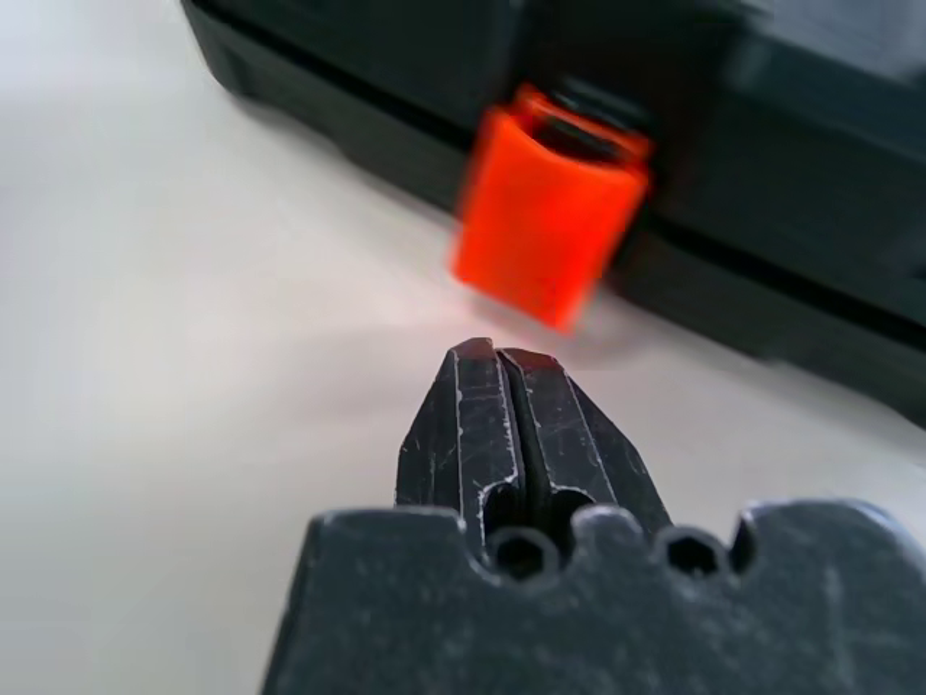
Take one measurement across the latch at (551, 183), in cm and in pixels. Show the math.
Physical span ≈ 3.6 cm
Opposite edges: (495, 297), (585, 116)
Span in the image = √((585 − 495)² + (297 − 116)²) = 202 px
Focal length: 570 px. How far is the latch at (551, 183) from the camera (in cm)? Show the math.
Distance = focal length × physical span ÷ span in the image = 570 × 3.6 ÷ 202 = 10.2 cm
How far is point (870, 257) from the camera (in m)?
0.095
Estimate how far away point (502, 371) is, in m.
0.086
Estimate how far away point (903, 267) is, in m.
0.094
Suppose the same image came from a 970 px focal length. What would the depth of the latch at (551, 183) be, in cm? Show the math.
Distance = focal length × physical span ÷ span in the image = 970 × 3.6 ÷ 202 = 17.3 cm
